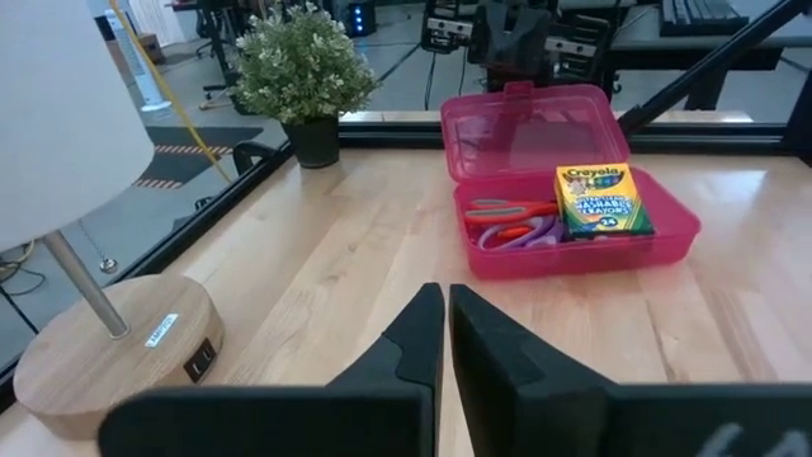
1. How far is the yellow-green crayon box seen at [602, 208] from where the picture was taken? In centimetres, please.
The depth is 38.8 cm.
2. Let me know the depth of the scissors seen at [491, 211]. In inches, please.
It's about 17.0 in away.
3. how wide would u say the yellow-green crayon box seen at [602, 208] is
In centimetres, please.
Close to 7.5 cm.
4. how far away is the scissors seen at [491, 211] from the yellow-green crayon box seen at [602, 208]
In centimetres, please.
10.6 cm
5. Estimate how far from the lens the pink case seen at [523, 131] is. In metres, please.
It's roughly 0.524 m from the lens.
